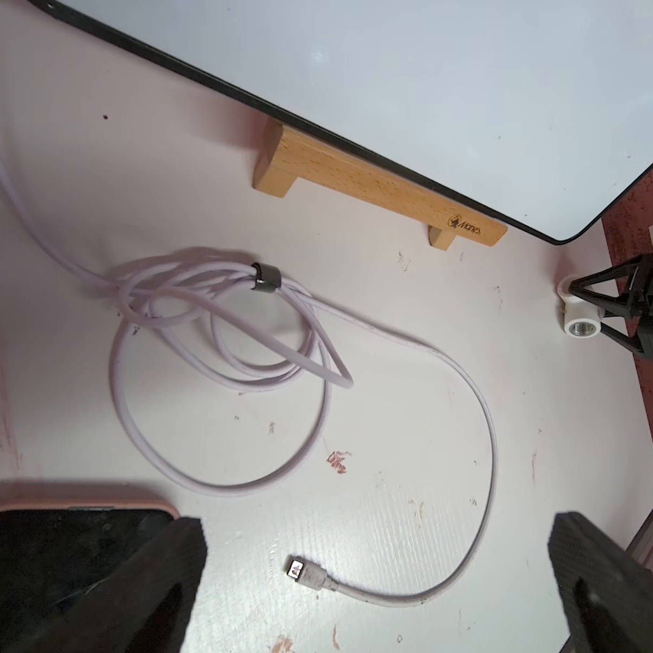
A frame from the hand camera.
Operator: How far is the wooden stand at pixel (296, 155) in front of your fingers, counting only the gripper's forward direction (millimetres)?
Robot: Roughly 144 mm.
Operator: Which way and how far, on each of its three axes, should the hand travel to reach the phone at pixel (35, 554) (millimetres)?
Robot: Left by 130 mm, down by 48 mm and forward by 25 mm.
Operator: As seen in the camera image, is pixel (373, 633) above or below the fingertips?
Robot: Below.
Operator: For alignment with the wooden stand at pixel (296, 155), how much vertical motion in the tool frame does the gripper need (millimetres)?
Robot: Up by 75 mm.
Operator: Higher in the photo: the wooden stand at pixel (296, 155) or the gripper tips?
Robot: The wooden stand at pixel (296, 155).
